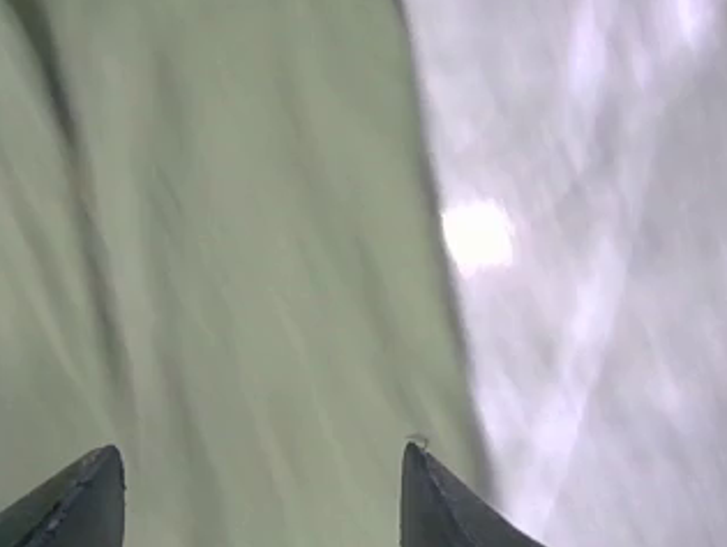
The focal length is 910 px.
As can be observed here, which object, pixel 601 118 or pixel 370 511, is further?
pixel 370 511

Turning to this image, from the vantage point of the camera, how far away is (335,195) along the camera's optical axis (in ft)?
1.07

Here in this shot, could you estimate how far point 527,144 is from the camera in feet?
1.00

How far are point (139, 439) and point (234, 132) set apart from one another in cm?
12.6

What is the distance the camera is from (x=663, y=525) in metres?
0.29

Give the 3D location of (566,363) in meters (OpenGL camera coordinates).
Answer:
(0.066, -0.030, -0.300)

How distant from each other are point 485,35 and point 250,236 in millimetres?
107

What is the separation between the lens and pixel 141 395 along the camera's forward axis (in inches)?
13.94

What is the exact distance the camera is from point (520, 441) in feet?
1.00

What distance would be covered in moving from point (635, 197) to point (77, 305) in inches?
8.50

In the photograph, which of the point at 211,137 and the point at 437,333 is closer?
the point at 437,333

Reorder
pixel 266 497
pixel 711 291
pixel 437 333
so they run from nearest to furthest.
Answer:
pixel 711 291 < pixel 437 333 < pixel 266 497

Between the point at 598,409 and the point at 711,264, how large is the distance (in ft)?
0.18

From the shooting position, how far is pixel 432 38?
315 millimetres

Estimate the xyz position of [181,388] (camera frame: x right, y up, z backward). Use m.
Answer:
(-0.071, -0.045, -0.348)

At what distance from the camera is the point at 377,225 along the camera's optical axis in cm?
32.2

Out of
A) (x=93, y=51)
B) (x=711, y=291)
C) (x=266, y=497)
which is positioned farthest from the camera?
(x=93, y=51)

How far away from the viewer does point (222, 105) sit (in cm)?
34.1

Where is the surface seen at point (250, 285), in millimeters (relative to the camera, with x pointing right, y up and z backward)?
(-42, -5, -338)

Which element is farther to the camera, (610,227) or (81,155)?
(81,155)

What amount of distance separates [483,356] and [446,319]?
18 millimetres

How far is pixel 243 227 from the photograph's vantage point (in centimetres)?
33.9
